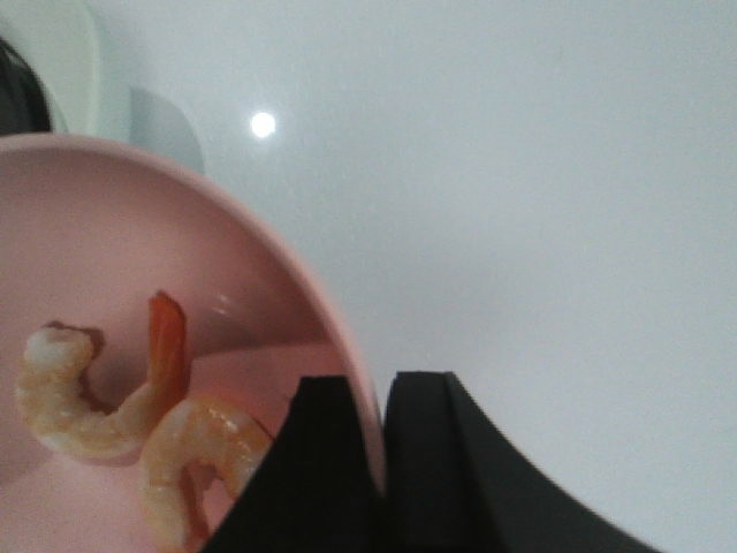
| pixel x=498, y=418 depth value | 25.1 centimetres |
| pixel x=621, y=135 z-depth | 26.4 centimetres |
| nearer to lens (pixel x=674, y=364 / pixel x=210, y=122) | pixel x=674, y=364 |
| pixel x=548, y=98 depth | 27.2 centimetres |
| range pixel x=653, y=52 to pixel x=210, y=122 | 21.9 centimetres |
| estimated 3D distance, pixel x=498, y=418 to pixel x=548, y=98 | 15.1 centimetres |
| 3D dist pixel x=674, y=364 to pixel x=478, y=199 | 11.0 centimetres |
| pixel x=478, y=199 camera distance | 26.8 centimetres |
